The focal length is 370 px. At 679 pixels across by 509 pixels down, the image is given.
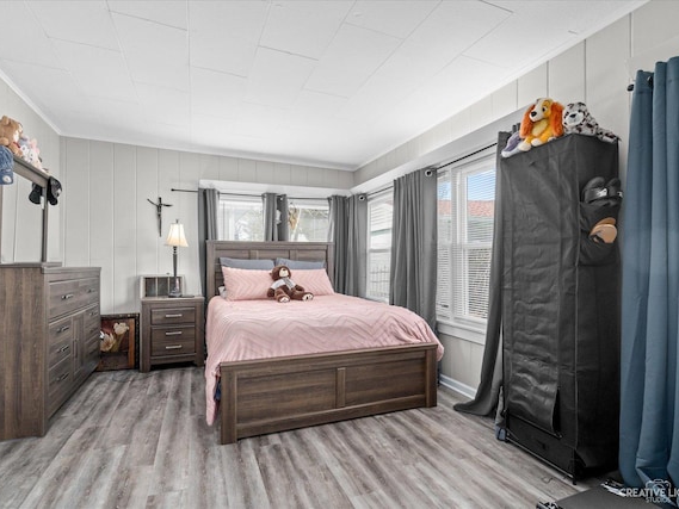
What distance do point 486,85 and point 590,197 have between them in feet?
4.56

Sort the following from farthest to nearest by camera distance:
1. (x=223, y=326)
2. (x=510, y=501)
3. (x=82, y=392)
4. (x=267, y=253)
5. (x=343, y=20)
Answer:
(x=267, y=253), (x=82, y=392), (x=223, y=326), (x=343, y=20), (x=510, y=501)

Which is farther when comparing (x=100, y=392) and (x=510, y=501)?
(x=100, y=392)

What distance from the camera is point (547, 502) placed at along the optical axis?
66.9 inches

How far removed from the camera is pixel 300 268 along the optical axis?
446cm

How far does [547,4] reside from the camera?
200cm

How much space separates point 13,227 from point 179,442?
6.92 feet

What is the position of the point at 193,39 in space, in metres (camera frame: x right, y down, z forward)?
(-0.91, -1.33, 2.25)

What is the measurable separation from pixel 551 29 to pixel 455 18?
2.02 ft

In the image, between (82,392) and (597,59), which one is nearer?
(597,59)

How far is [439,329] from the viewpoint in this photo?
11.7 ft

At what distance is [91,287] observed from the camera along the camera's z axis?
343 centimetres

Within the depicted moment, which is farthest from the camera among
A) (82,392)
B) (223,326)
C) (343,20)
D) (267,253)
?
(267,253)

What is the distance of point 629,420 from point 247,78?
314 centimetres

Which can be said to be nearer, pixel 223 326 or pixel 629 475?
pixel 629 475

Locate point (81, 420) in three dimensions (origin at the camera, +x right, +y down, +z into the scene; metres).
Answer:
(-1.85, 1.19, 2.57)

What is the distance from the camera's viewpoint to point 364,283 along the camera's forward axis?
16.8ft

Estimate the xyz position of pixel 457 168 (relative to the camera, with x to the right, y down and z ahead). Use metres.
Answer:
(1.10, -0.80, 3.46)

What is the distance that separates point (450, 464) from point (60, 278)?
2.91 m

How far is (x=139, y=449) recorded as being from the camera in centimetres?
217

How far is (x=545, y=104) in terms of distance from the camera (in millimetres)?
2087

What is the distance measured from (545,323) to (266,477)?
1737mm

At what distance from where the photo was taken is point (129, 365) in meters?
3.84
